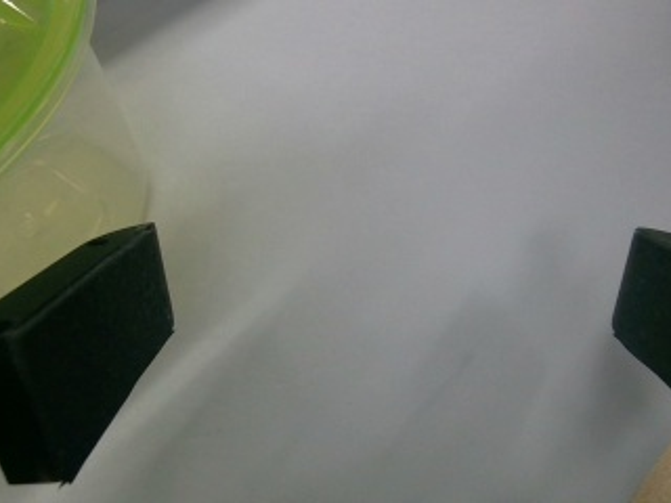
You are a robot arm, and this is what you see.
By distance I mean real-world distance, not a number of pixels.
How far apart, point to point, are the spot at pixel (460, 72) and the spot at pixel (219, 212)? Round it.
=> 4 in
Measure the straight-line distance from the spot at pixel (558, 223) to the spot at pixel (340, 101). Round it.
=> 3 in
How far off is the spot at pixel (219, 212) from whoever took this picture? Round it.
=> 6 in
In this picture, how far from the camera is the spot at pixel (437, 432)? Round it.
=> 4 in
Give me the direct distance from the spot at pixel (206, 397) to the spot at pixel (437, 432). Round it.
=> 2 in
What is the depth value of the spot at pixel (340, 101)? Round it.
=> 6 in
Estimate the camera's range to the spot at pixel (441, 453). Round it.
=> 4 in
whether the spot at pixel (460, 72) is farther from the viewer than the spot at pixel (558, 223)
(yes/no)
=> yes
